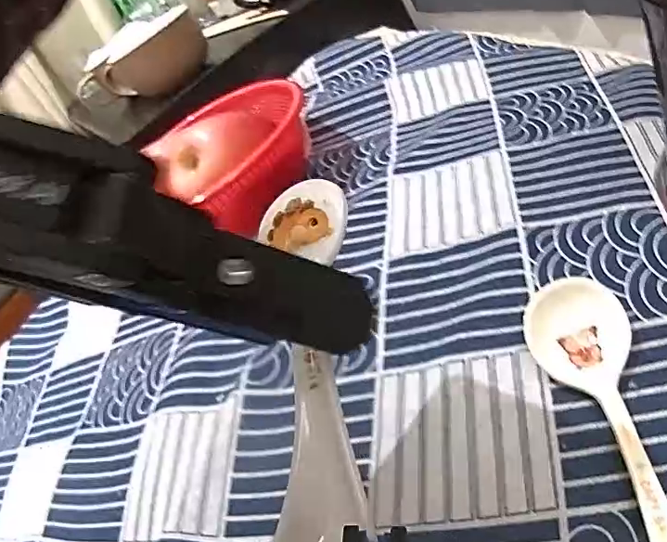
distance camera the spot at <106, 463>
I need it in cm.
I'd estimate 30.0 centimetres.
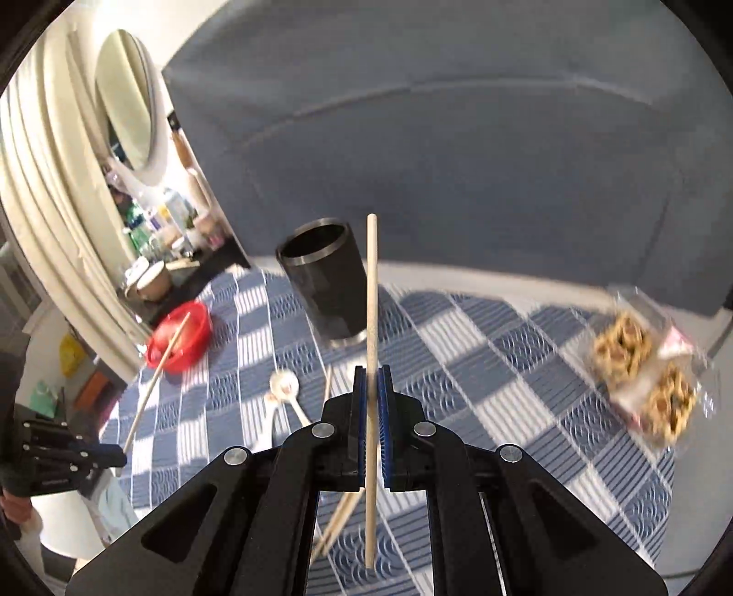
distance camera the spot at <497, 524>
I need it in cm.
I'd estimate 5.1 centimetres.
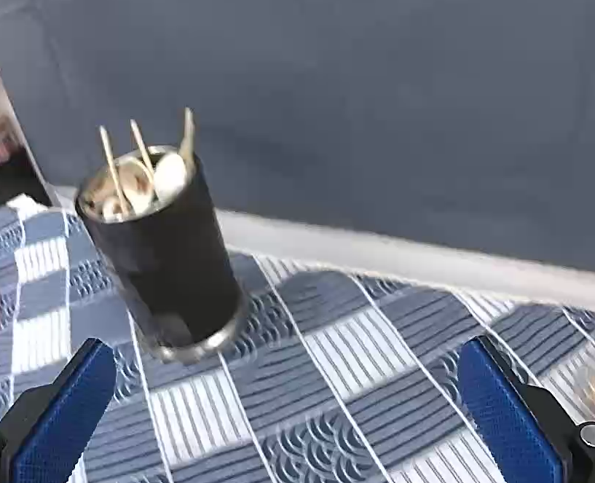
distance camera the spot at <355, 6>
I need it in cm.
I'd estimate 31.2 centimetres.
